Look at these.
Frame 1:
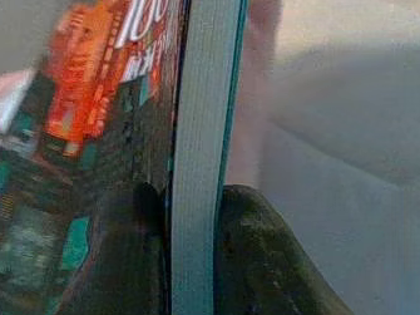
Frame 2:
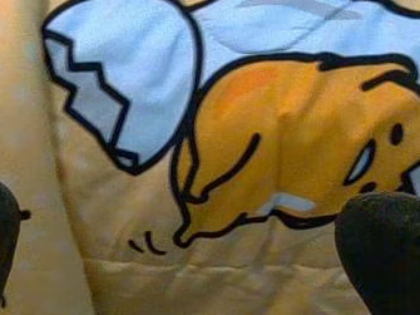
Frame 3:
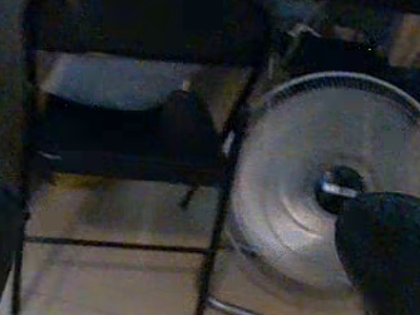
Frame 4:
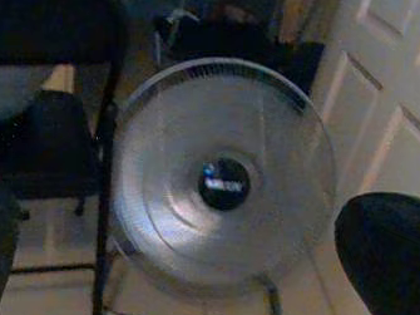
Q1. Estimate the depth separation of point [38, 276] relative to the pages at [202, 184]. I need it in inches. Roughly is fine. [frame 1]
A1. 3in

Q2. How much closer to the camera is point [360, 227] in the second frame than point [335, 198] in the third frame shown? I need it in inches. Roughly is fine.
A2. 33in

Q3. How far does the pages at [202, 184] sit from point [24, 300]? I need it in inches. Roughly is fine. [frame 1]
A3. 4in

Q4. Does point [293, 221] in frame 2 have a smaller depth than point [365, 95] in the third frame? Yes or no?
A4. yes

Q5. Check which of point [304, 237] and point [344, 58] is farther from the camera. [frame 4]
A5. point [344, 58]

